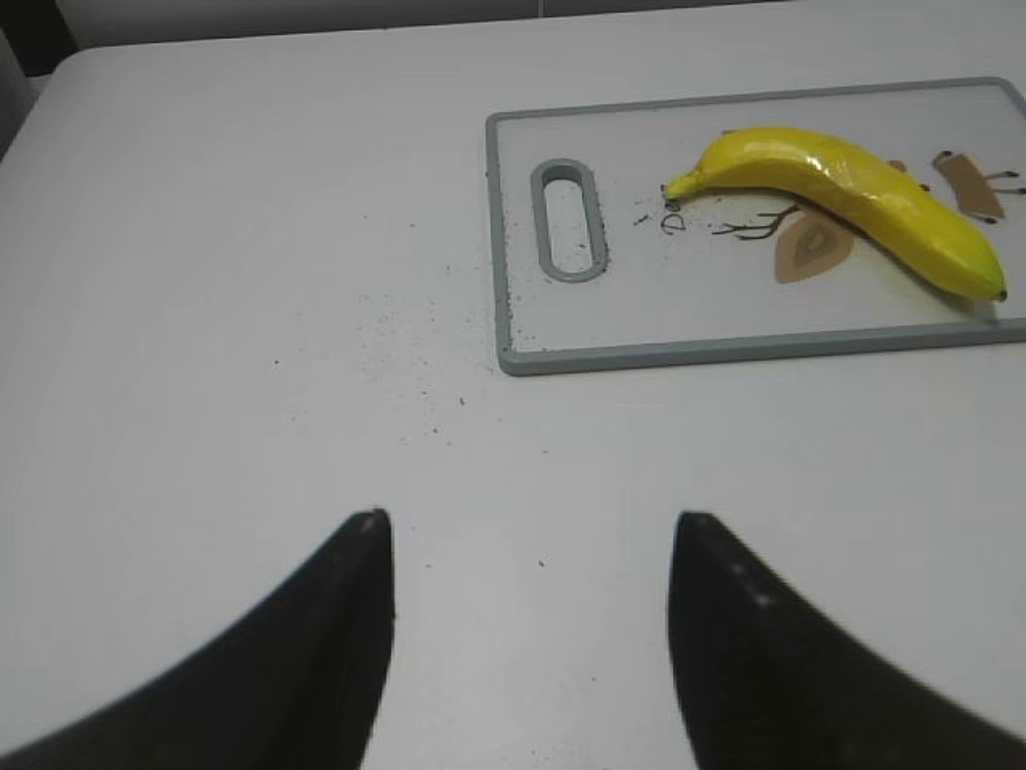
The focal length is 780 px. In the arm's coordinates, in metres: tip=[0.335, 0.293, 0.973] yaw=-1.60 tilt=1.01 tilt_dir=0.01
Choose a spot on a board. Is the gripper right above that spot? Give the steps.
Board: at (642, 345)
Where the gripper would land: below the picture
Error right in the picture ≈ 0.051 m
Error up in the picture ≈ 0.216 m
Picture right, in the arm's axes = (cos(yaw), sin(yaw)) = (cos(-1.60), sin(-1.60)) = (-0.029, -1.000)
Picture up, in the arm's axes = (-sin(yaw), cos(yaw)) = (1.000, -0.029)
Move = error right × picture right + error up × picture up = 0.051 × (-0.029, -1.000) + 0.216 × (1.000, -0.029) = (0.215, -0.057) m
Goal = tip + move = (0.335, 0.293) + (0.215, -0.057) = (0.550, 0.236) m
Length of the move = √(0.215² + (-0.057)²) = 0.222 m
Lined up (within 0.02 m)? 0.222 ≥ 0.02, so no
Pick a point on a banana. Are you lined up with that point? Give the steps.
Banana: at (850, 194)
Where the gripper would land: below the picture
Error right in the picture ≈ 0.168 m
Error up in the picture ≈ 0.296 m
Picture right, in the arm's axes = (cos(yaw), sin(yaw)) = (cos(-1.60), sin(-1.60)) = (-0.029, -1.000)
Picture up, in the arm's axes = (-sin(yaw), cos(yaw)) = (1.000, -0.029)
Move = error right × picture right + error up × picture up = 0.168 × (-0.029, -1.000) + 0.296 × (1.000, -0.029) = (0.291, -0.177) m
Goal = tip + move = (0.335, 0.293) + (0.291, -0.177) = (0.626, 0.116) m
Length of the move = √(0.291² + (-0.177)²) = 0.341 m
Lined up (within 0.02 m)? 0.341 ≥ 0.02, so no
